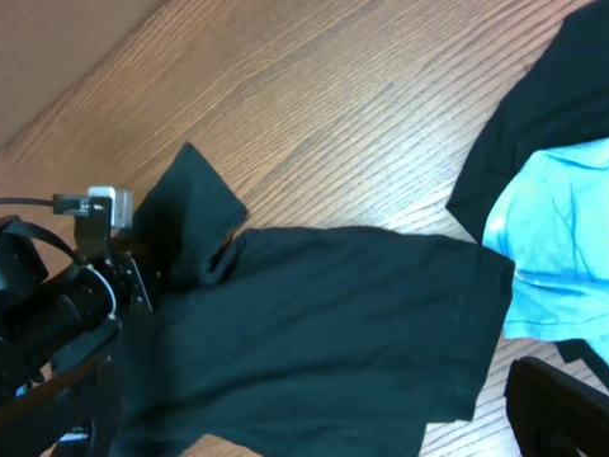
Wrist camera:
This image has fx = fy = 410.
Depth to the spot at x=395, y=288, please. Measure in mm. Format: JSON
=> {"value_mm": 425}
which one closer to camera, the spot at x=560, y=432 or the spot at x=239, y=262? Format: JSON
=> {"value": "spot at x=560, y=432"}
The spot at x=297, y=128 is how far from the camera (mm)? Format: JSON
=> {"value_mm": 462}
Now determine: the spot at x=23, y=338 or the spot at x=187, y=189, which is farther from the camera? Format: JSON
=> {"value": "spot at x=187, y=189"}
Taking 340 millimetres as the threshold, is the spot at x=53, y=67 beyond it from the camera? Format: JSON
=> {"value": true}
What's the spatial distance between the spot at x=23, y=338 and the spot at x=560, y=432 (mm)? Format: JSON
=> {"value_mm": 370}
